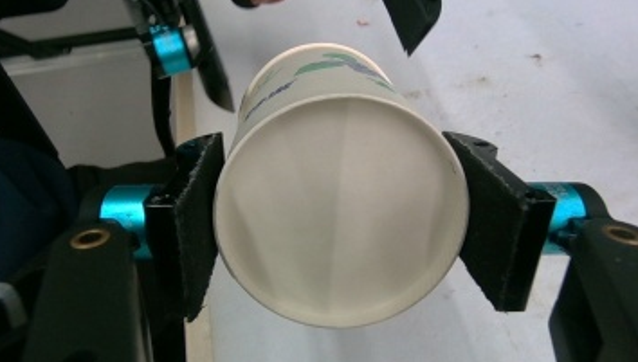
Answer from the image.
deeper of the cup at column 343, row 202 and the spot at column 474, row 326 - The spot at column 474, row 326.
lens-to-spot at column 545, row 229 distance - 3 inches.
point-to-point distance the cup at column 343, row 202–the spot at column 188, row 92 - 10 inches.
